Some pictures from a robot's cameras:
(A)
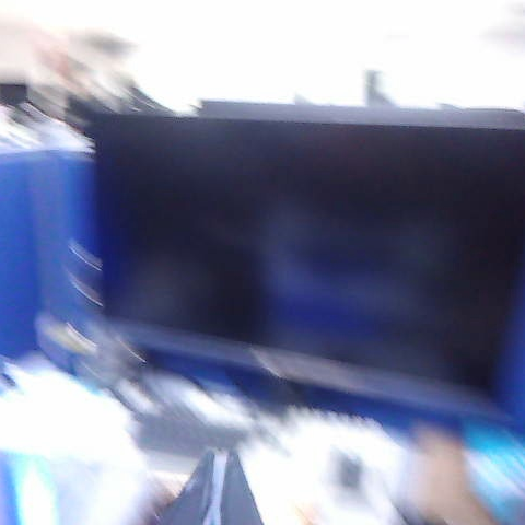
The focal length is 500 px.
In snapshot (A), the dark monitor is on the right.
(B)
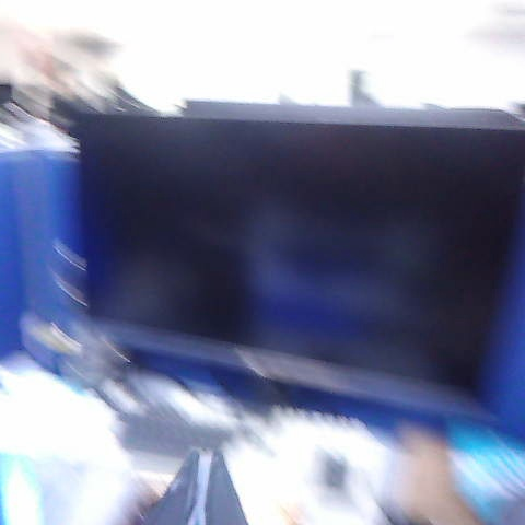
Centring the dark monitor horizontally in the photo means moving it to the left.
